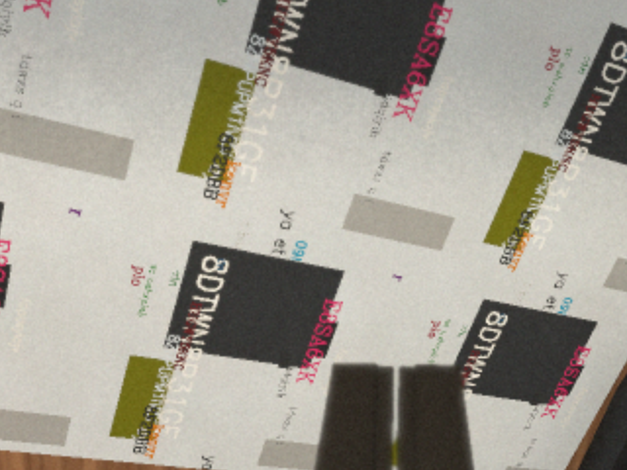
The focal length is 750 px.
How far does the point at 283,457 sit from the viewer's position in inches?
11.13

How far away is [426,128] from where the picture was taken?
227 millimetres

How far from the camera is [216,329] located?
253 mm

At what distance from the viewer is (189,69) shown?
0.693ft

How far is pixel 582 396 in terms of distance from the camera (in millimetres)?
289

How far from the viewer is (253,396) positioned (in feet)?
0.878

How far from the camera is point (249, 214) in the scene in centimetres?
23.4

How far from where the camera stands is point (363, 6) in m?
0.208
